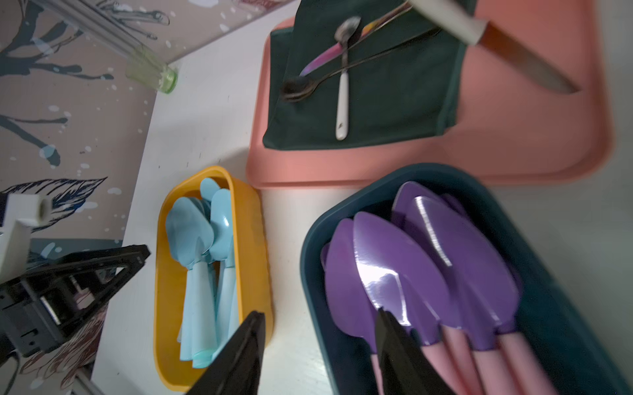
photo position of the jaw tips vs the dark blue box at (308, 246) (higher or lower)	Lower.
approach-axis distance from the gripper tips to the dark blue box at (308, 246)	4.3 inches.
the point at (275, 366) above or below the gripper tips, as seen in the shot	Below.
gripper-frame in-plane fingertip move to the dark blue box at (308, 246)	Left by 0.4 inches / down by 2.0 inches.
